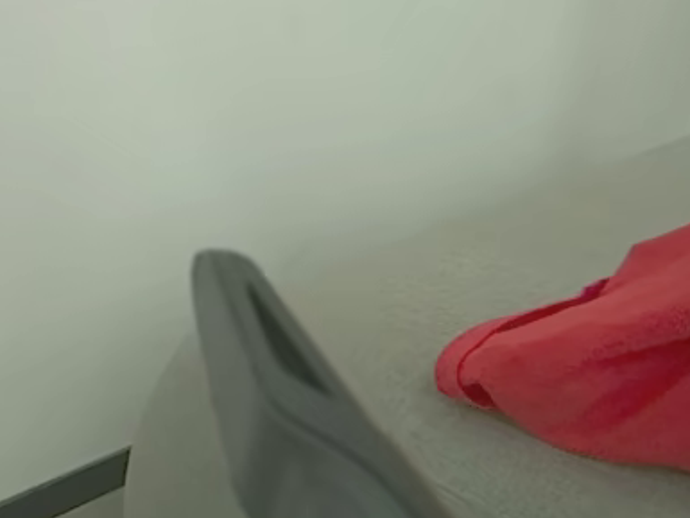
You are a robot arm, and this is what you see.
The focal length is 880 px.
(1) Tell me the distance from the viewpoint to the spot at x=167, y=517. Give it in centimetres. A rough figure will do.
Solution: 64 centimetres
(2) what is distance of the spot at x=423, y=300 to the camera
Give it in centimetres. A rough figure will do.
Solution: 66 centimetres
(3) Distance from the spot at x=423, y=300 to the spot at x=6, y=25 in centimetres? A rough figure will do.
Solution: 38 centimetres
